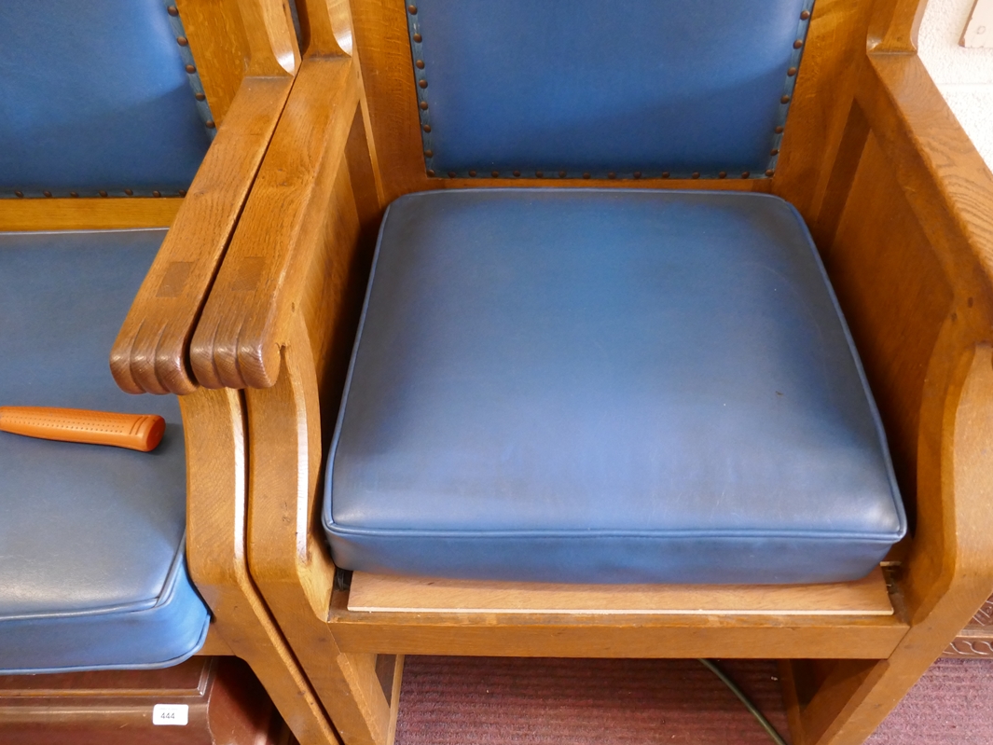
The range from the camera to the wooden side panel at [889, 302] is 0.99 m.
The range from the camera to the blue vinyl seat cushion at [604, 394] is 0.92 m.
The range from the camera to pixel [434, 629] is 0.95 m.
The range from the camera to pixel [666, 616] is 0.94 m.
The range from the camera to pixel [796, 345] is 0.97 m.
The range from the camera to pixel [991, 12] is 1.16 m.
